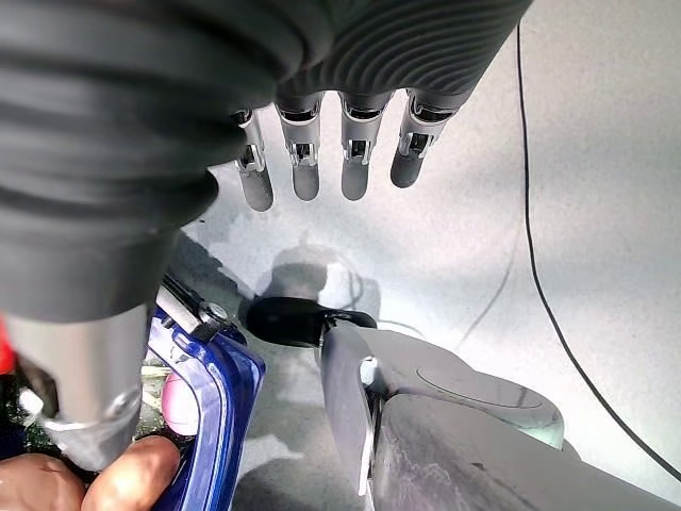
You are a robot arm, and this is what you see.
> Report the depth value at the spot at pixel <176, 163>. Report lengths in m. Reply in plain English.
Along the camera's viewing axis, the spot at pixel <176, 163> is 0.048 metres out.
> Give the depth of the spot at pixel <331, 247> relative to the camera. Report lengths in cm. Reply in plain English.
In camera coordinates, the spot at pixel <331, 247> has a depth of 58.9 centimetres.
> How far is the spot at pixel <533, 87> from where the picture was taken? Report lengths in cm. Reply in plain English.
The camera sees the spot at pixel <533, 87> at a depth of 59.7 centimetres.
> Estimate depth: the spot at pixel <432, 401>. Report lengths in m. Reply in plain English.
The spot at pixel <432, 401> has a depth from the camera of 0.151 metres.
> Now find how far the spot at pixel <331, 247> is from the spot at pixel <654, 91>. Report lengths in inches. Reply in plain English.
From the spot at pixel <654, 91> to the spot at pixel <331, 247> it is 25.4 inches.
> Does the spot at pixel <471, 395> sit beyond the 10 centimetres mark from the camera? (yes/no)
Yes.
